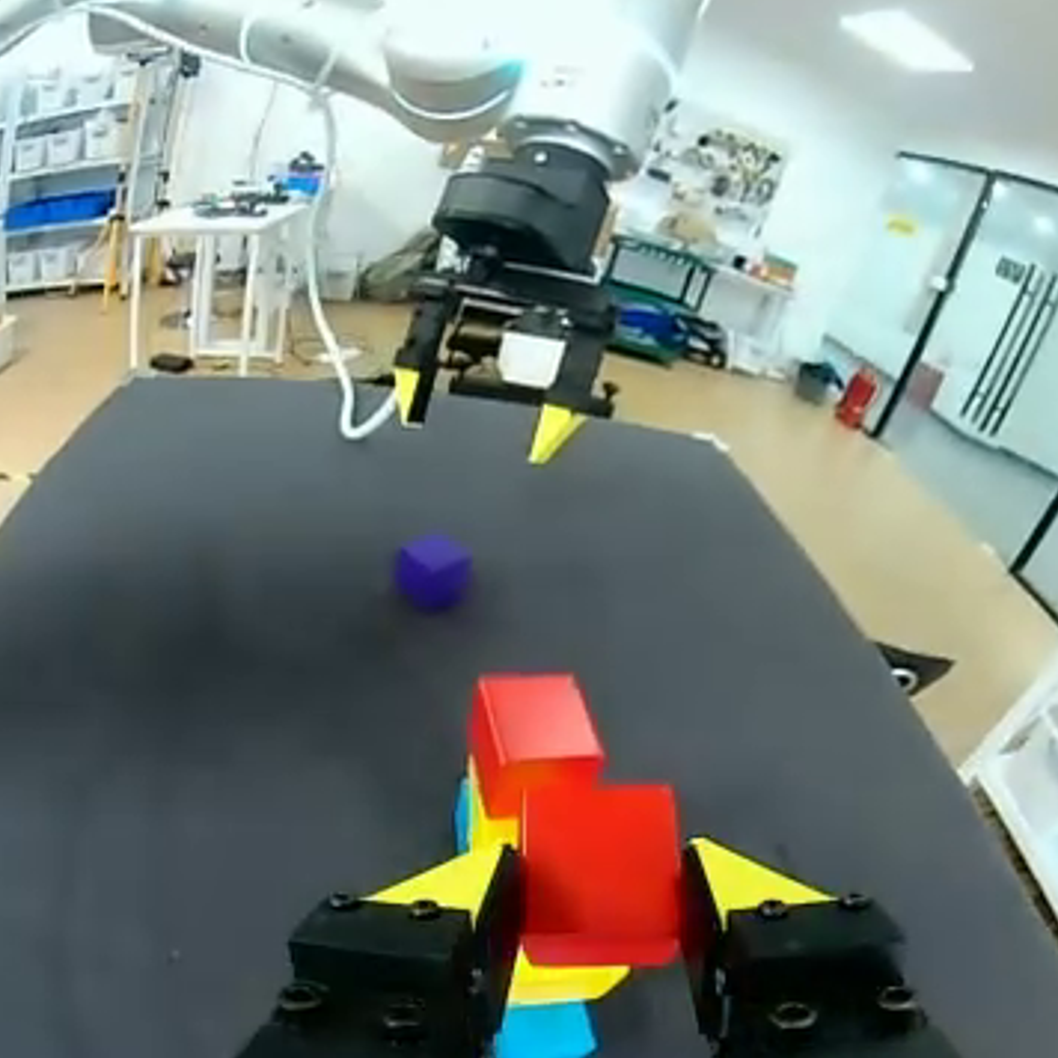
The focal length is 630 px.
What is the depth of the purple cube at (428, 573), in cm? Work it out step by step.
Real span ≈ 4.5 cm
Edges: (396, 573), (471, 573)
Apparent span = 471 − 396 = 75 px
Depth = focal length × real span ÷ apparent span = 630 × 4.5 ÷ 75 = 37.8 cm
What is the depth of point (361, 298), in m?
3.32
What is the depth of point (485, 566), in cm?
41.1
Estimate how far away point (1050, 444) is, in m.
2.96
